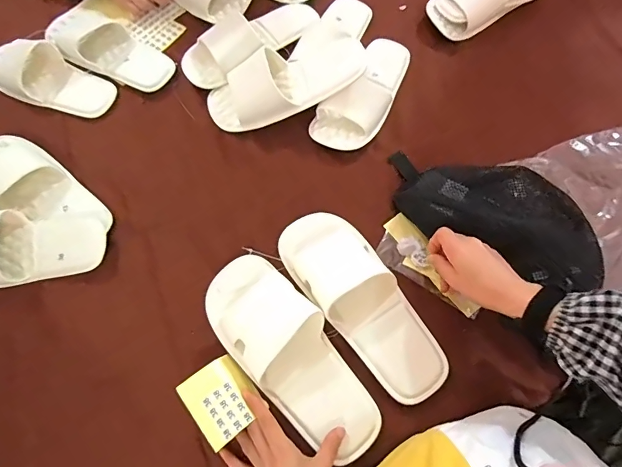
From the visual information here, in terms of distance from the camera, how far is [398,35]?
689 millimetres

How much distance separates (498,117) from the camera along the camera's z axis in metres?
0.683

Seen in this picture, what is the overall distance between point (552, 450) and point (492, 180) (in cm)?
31.1

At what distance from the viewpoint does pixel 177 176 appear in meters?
0.605

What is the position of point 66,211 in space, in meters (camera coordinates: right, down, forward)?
(-0.349, -0.031, 0.565)

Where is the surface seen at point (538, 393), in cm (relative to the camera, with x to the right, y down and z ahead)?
(28.1, 19.7, 48.9)

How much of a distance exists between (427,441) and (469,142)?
0.472m

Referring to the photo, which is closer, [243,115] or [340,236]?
[340,236]

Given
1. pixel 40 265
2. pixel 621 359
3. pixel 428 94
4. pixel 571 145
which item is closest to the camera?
pixel 621 359

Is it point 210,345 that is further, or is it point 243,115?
point 243,115

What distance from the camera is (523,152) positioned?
0.684 meters

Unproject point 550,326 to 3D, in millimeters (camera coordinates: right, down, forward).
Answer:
(236, 91, 391)

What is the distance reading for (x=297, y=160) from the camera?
1.990 ft

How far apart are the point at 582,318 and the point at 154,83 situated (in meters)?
0.672

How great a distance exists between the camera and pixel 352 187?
597mm

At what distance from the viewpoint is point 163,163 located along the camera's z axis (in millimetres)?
613

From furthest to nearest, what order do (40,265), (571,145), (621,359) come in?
(571,145) > (40,265) > (621,359)

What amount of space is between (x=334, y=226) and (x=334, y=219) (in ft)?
0.043

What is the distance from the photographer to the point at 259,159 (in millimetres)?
612

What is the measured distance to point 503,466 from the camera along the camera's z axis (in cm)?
34.1

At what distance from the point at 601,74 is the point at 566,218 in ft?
1.212

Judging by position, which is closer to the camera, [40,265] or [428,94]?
[40,265]

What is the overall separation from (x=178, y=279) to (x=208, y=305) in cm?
6.2
